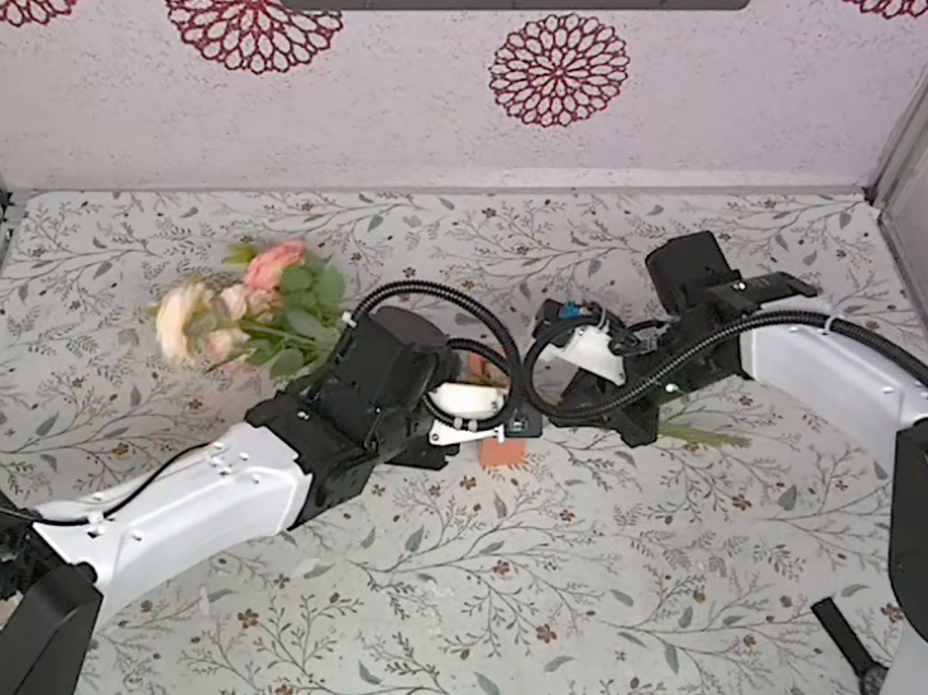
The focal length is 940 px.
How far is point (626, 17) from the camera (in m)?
1.091
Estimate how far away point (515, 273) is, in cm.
115.9
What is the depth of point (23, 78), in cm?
113.7
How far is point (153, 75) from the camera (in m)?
1.134
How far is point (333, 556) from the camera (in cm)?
92.5
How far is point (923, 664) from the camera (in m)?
0.575
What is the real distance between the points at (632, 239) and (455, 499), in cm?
43.8
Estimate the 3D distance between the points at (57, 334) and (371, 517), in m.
0.439
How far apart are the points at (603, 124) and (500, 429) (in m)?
0.597
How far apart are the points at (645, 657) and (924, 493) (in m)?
0.425
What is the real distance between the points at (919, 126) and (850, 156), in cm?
9.0
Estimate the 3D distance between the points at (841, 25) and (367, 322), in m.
0.767
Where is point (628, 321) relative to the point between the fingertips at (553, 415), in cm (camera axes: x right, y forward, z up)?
5.4, -8.3, 9.5
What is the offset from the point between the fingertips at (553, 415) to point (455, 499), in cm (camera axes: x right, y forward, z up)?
-9.2, 4.7, -9.3
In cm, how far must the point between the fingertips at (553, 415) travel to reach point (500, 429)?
18.9
